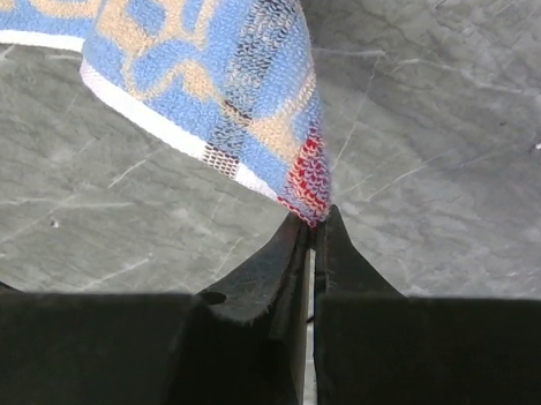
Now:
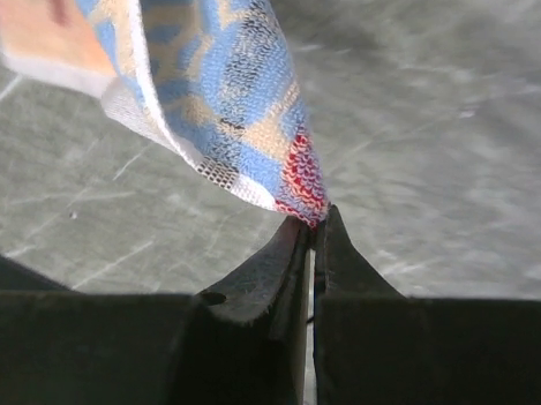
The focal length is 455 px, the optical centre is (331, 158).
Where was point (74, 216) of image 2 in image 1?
[56, 224]
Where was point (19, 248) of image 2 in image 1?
out of view
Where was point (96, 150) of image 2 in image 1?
[90, 152]
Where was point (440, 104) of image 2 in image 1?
[513, 131]
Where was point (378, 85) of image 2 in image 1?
[445, 104]
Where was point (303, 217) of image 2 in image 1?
on the gripper
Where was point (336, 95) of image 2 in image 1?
[392, 111]
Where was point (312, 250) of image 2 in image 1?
on the gripper
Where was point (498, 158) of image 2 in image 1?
out of view
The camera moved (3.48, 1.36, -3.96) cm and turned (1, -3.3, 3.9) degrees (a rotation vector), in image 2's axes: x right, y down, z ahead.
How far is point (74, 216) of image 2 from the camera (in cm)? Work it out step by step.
Same point in image 1: (56, 224)
Lens distortion: small
Corrected for the turn = (56, 224) rotated by (-1, 3.3, -3.9) degrees = (95, 247)
Parallax in y = 247 - 216 = 31 px
Pixels from centre = 247 - 158 = 89 px
Depth = (focal length * move down - pixels from centre * move ahead) / parallax = (455 * 1.36 - 89 * (-3.96)) / 31 = (618.8 - (-352.44)) / 31 = 971.24 / 31 = 31.3 cm
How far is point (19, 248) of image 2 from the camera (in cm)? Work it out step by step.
Same point in image 1: out of view, so can't triangulate
Estimated depth: about 32.7 cm
